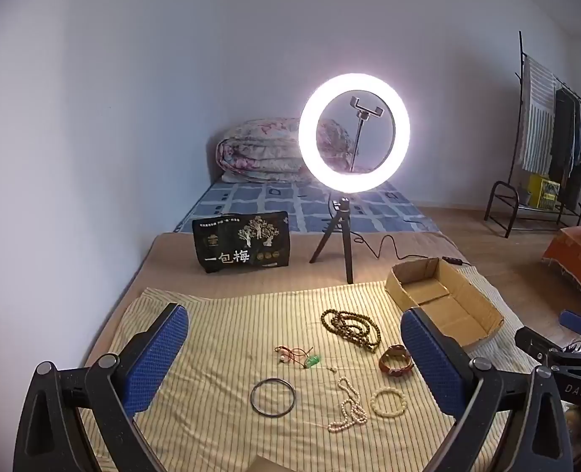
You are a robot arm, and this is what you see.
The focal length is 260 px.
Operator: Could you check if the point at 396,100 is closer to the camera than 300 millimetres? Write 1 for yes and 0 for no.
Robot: 0
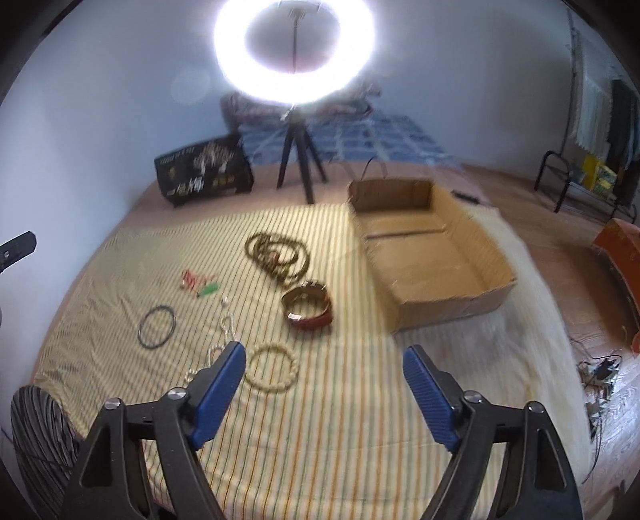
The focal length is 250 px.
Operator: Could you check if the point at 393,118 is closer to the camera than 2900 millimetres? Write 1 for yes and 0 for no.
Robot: 1
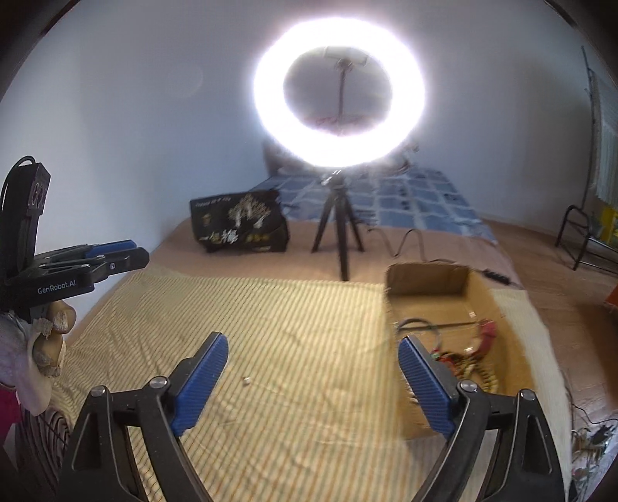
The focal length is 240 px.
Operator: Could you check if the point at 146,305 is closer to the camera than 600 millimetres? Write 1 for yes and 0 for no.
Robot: 1
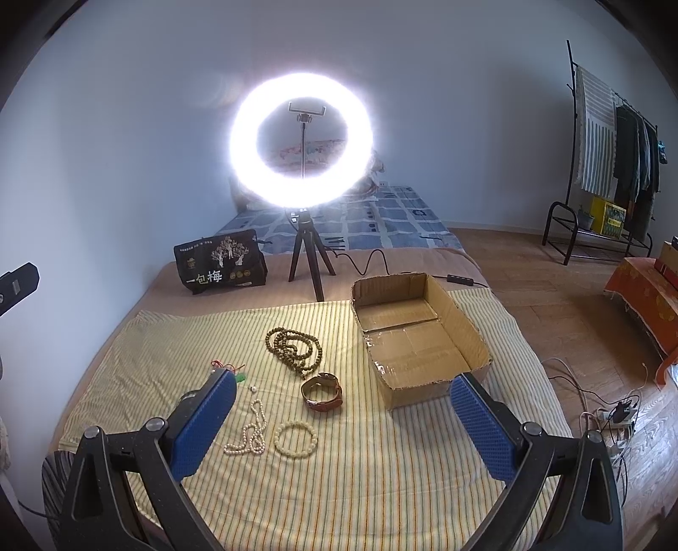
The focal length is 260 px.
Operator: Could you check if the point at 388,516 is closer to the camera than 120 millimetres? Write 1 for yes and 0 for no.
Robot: 0
